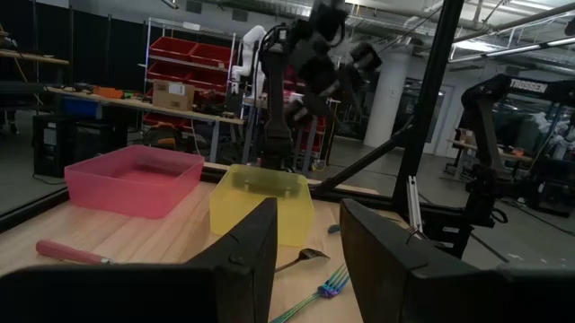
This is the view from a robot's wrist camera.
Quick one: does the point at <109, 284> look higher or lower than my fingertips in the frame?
lower

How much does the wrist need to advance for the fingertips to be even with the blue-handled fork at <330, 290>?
around 22.6 centimetres

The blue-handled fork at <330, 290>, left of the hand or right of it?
right

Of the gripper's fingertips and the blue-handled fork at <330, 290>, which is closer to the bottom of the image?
the blue-handled fork at <330, 290>

